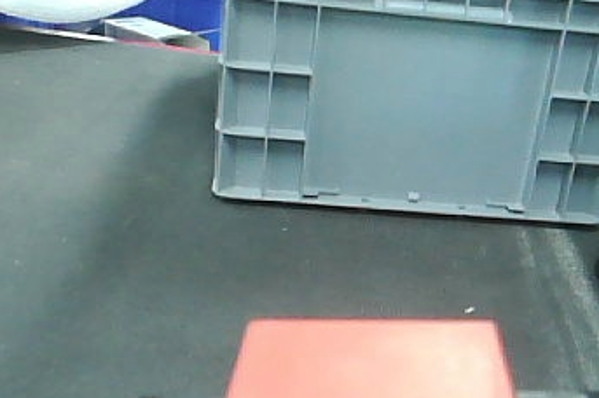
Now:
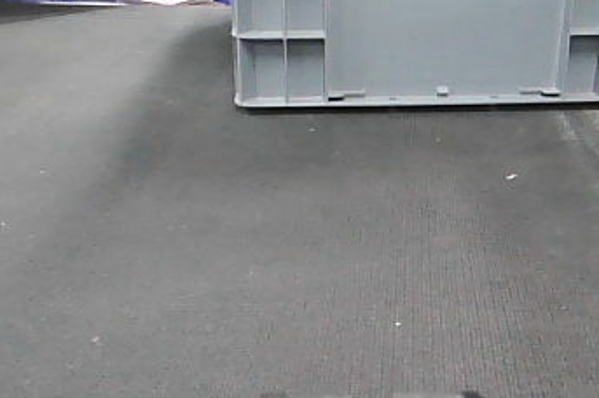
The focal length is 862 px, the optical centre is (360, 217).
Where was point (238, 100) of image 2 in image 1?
[215, 188]
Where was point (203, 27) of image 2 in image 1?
[187, 78]
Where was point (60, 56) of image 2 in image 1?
[41, 107]
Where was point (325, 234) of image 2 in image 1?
hidden
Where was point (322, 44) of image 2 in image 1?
[302, 146]
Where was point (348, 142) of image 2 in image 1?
[317, 249]
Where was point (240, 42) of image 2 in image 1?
[222, 136]
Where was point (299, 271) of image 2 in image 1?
out of view
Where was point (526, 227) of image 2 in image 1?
hidden
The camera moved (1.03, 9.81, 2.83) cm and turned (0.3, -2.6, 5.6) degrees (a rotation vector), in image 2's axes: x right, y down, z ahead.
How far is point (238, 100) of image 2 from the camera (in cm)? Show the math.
Match in image 1: (215, 188)
Lens distortion: small
Corrected for the turn = (215, 188) rotated by (-0.3, 2.6, -5.6) degrees = (253, 205)
Shift in y = 205 - 100 = 105 px
Pixels from centre = 205 - 217 = -12 px
Depth = (focal length * move down - pixels from centre * move ahead) / shift = (862 * 9.81 - (-12) * 2.83) / 105 = (8456.22 - (-33.96)) / 105 = 8490.18 / 105 = 80.9 cm
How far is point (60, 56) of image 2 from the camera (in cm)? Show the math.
Match in image 1: (41, 107)
Lens distortion: small
Corrected for the turn = (41, 107) rotated by (-0.3, 2.6, -5.6) degrees = (76, 143)
Shift in y = 143 - 56 = 87 px
Pixels from centre = 143 - 217 = -74 px
Depth = (focal length * move down - pixels from centre * move ahead) / shift = (862 * 9.81 - (-74) * 2.83) / 87 = (8456.22 - (-209.42)) / 87 = 8665.64 / 87 = 99.6 cm
